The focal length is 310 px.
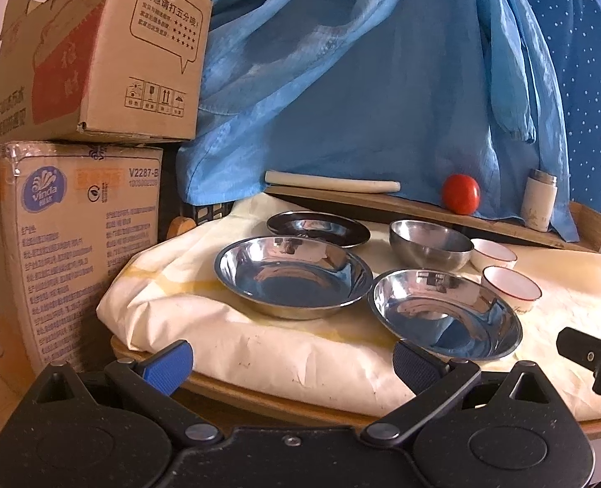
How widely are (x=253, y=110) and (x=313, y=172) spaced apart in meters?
0.186

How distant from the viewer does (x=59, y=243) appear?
230 millimetres

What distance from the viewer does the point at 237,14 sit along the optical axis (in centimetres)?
33.1

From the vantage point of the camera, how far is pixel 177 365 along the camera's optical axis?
0.114m

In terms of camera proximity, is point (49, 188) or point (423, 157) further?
point (423, 157)

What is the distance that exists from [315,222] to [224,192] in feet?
0.521

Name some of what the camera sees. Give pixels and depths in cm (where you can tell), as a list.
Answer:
- small dark steel plate (318,228): 51.5 cm
- deep steel bowl (430,244)
- white flask (539,199): 43.9 cm
- red tomato (460,193): 46.0 cm

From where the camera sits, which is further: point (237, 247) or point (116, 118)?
point (237, 247)

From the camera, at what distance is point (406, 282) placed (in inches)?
13.46

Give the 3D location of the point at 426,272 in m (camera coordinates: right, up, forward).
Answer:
(0.149, -0.031, 0.347)

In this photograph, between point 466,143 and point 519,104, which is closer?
point 519,104

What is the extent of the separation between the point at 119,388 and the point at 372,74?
21.93 inches

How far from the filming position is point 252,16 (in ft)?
1.018

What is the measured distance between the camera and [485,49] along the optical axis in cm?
37.6

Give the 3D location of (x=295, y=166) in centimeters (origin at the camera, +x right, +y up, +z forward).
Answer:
(-0.8, 13.7, 54.0)

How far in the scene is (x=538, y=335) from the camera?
293 millimetres

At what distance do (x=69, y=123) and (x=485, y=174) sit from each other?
1.958 feet

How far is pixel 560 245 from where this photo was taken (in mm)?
424
